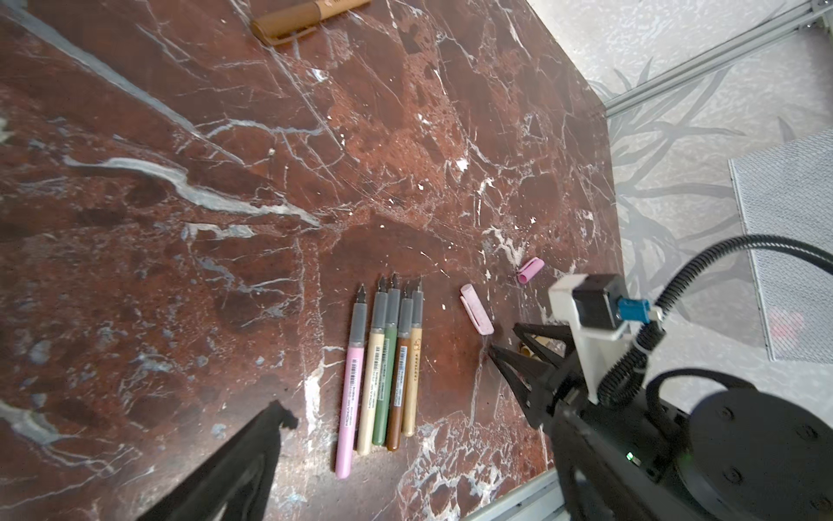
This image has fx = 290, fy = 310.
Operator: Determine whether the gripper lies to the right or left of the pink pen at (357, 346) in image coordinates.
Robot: right
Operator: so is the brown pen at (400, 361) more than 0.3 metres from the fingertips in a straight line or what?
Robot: no
